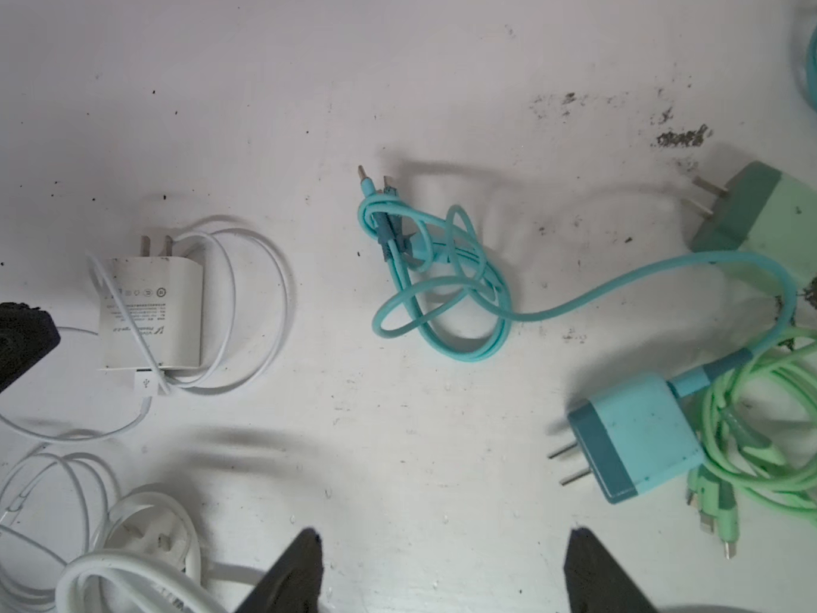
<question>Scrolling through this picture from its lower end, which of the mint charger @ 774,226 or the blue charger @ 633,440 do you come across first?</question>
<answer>the blue charger</answer>
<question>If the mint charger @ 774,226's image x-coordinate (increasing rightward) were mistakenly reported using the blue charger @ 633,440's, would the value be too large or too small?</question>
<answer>too small</answer>
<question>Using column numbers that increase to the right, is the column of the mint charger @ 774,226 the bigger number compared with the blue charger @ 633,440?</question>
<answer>yes</answer>
